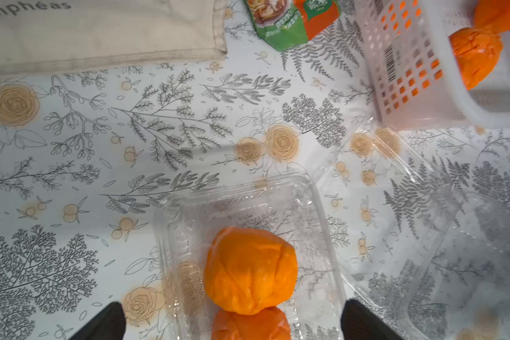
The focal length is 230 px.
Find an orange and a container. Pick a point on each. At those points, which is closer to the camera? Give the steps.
Orange: at (252, 266), depth ≈ 16.6 cm
Container: at (277, 204), depth ≈ 24.1 cm
Compare the depths: 16.6 < 24.1
Closer: orange
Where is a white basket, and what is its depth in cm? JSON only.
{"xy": [408, 18], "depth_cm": 21.7}
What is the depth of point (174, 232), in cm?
21.3
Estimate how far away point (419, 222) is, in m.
0.28
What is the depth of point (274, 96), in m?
0.26
